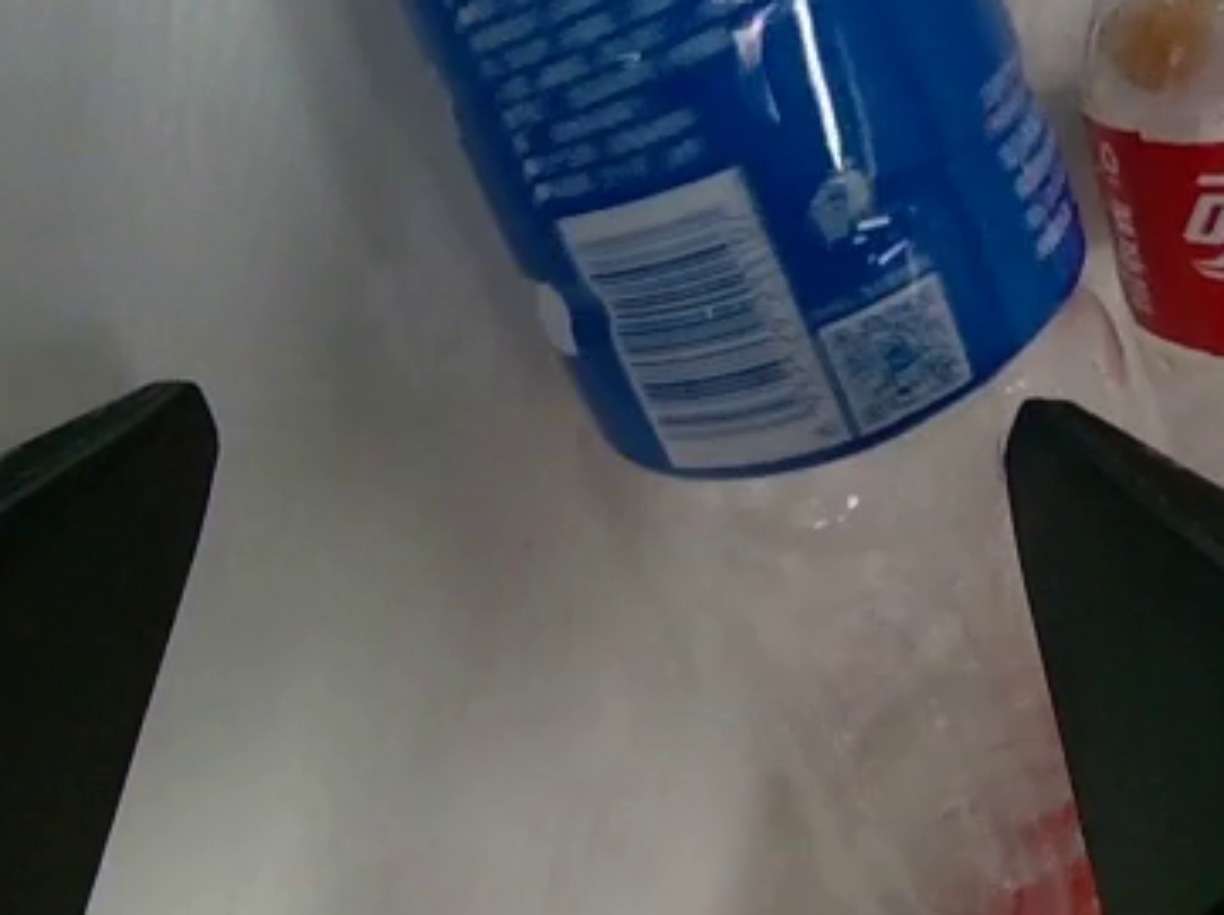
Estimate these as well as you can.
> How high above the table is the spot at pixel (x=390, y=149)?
0.0 centimetres
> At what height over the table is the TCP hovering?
5.0 centimetres
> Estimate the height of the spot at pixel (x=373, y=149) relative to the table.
0.0 centimetres
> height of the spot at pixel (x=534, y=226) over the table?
5.1 centimetres
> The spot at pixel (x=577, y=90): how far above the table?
5.6 centimetres
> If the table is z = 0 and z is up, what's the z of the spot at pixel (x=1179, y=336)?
4.0 centimetres
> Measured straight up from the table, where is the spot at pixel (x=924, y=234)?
6.3 centimetres
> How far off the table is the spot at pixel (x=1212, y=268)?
4.6 centimetres
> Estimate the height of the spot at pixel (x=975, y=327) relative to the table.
6.3 centimetres
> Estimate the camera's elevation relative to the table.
18.8 centimetres
